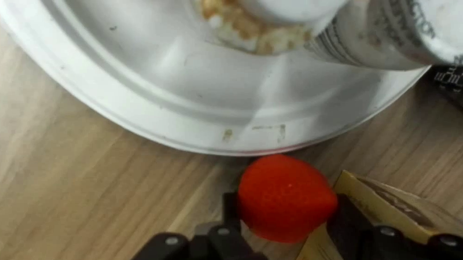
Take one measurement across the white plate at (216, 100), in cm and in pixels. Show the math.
Real size ≈ 15.2 cm
Edges: (4, 25), (357, 124)
Size in pixels = √((357 − 4)² + (124 − 25)²) = 367 px
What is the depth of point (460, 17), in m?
0.085
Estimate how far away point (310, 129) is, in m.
0.161
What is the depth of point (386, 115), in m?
0.191
